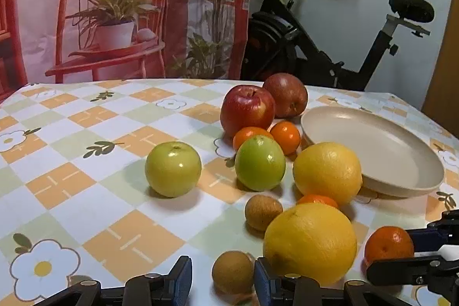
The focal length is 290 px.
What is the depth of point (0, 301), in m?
0.145
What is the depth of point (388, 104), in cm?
53.6
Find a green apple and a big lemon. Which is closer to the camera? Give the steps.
Green apple: pixel (174, 164), depth ≈ 22.2 cm
Big lemon: pixel (310, 240), depth ≈ 15.1 cm
Compare the depths: 15.1 < 22.2
Answer: big lemon
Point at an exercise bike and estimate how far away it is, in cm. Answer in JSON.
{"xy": [275, 33], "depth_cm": 123.1}
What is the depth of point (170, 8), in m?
0.871
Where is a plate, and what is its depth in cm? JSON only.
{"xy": [398, 164], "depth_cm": 32.1}
